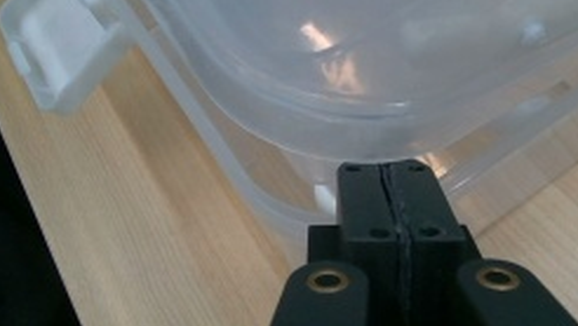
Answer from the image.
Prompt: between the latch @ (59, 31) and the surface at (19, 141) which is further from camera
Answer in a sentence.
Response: The surface at (19, 141) is more distant.

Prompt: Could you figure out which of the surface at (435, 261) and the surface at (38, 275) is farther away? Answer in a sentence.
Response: The surface at (38, 275) is the farther one.

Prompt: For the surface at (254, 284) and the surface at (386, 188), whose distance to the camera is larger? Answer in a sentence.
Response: The surface at (254, 284) is farther.

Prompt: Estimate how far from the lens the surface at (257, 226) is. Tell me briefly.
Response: Looks like 240 mm.

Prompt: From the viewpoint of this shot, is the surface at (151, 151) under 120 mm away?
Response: Nope.

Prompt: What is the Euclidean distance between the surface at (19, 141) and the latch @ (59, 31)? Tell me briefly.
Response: Close to 89 mm.

